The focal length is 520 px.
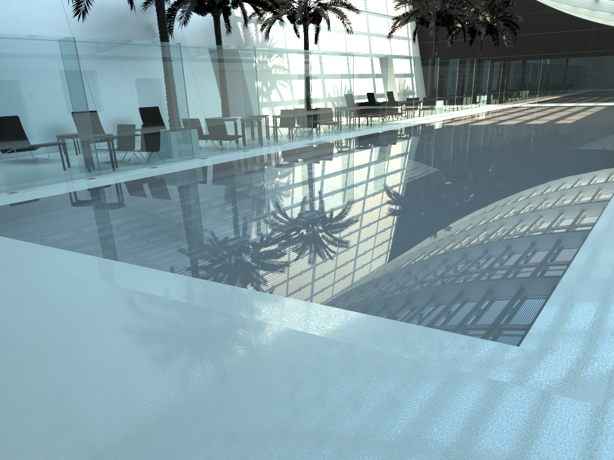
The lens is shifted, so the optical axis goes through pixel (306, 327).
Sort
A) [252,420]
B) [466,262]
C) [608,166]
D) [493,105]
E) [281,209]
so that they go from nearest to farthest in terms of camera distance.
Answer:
1. [252,420]
2. [466,262]
3. [281,209]
4. [608,166]
5. [493,105]

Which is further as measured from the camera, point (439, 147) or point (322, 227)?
point (439, 147)

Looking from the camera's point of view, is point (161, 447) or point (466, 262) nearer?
point (161, 447)

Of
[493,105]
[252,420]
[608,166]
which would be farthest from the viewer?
[493,105]

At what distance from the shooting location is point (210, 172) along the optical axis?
11.5m

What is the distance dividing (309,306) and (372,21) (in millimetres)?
34622

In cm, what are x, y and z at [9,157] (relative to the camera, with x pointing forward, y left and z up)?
(973, 553, 316)

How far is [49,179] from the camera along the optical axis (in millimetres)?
10441

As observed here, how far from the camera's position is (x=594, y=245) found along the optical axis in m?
5.52

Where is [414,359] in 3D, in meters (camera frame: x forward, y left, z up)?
(3.30, -0.68, -0.21)

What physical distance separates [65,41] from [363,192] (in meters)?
6.68

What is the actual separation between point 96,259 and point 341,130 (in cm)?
1535

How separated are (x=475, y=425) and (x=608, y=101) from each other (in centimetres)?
3760

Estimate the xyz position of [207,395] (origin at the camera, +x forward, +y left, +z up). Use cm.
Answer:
(300, 57, -39)

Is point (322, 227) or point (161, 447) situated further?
point (322, 227)

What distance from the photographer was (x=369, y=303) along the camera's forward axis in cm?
430

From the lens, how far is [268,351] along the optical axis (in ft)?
11.4

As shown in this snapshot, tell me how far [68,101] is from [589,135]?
14.5 meters

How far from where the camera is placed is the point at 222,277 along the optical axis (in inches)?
198

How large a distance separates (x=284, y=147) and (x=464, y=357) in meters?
13.5

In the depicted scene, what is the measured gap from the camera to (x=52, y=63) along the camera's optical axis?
32.9 ft

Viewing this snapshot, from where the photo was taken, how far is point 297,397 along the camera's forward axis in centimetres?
295

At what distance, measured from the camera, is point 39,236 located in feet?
22.1
